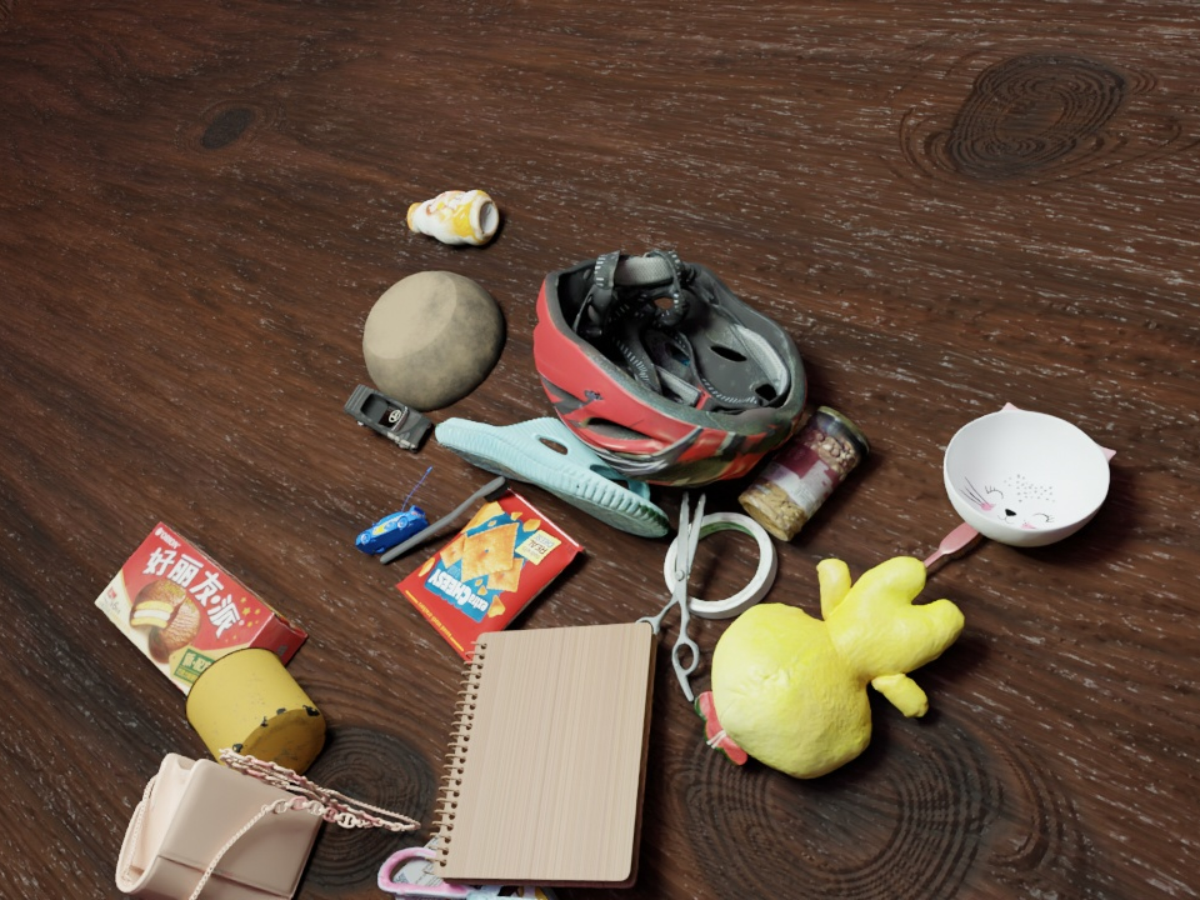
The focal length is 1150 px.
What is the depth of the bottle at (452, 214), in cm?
133.9
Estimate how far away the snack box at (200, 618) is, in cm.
118.6
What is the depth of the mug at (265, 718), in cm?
105.6
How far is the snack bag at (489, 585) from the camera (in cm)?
106.3
